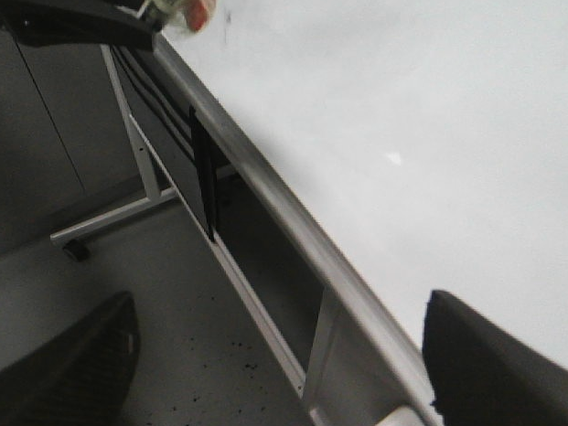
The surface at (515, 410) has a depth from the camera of 7.7 cm.
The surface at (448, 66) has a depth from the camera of 25.7 cm.
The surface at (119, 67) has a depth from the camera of 83.2 cm.
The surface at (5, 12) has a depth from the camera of 20.8 cm.
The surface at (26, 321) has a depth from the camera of 121.1 cm.
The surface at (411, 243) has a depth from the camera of 25.8 cm.
